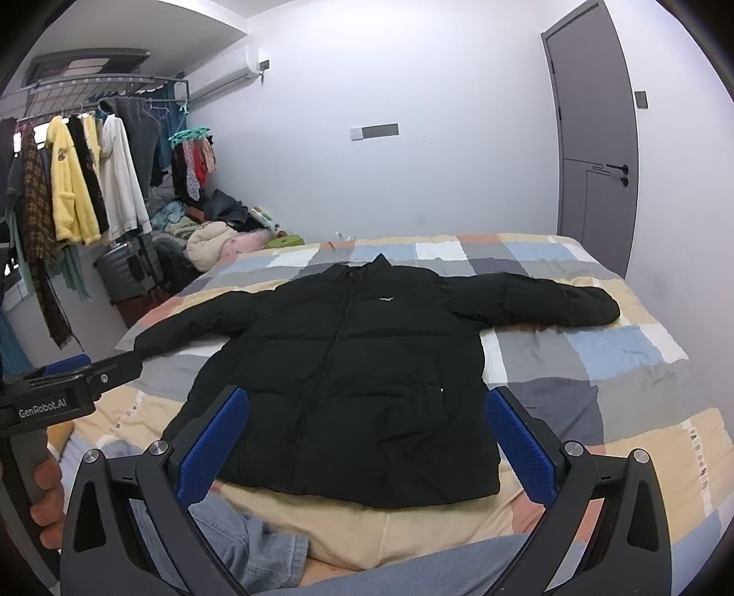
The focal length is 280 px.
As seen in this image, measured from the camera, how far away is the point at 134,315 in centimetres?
169.8

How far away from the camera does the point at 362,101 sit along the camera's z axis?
1.581m

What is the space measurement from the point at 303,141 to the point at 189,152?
853 mm

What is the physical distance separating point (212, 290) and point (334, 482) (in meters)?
0.943

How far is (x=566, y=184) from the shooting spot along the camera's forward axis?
1477 millimetres

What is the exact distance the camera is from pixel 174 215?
1.752m

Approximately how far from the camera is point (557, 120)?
1.331m

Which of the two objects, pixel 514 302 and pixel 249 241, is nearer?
pixel 514 302

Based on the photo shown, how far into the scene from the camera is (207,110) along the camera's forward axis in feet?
5.511

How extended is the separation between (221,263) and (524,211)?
2044 mm

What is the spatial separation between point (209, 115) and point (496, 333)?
2579 millimetres

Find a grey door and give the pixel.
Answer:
(596, 151)

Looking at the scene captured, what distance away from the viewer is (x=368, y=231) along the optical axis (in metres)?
2.087

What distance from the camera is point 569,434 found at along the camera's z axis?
329 mm

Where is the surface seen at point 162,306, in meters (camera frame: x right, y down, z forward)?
(-0.848, -0.002, 0.969)

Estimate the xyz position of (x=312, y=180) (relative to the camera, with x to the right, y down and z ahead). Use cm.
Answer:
(-38.6, -94.2, 194.0)

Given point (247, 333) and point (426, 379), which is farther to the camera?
point (247, 333)

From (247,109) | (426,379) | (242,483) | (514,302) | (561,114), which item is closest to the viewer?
(242,483)
